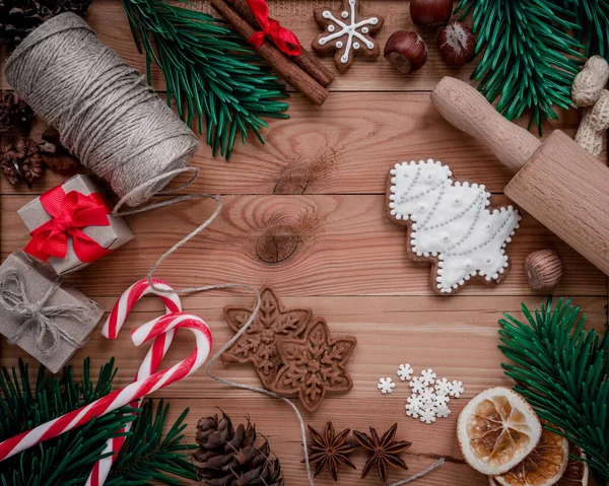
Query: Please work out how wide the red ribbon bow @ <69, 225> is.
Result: 4.7 centimeters
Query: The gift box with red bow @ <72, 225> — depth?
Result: 44.3 centimeters
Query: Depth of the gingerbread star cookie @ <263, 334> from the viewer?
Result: 47.1 centimeters
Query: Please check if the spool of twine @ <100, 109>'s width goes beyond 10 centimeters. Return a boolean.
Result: false
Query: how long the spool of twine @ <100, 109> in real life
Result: 10.5 centimeters
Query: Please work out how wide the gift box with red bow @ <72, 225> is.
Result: 5.1 centimeters
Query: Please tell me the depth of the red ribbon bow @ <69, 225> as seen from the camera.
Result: 44.2 centimeters
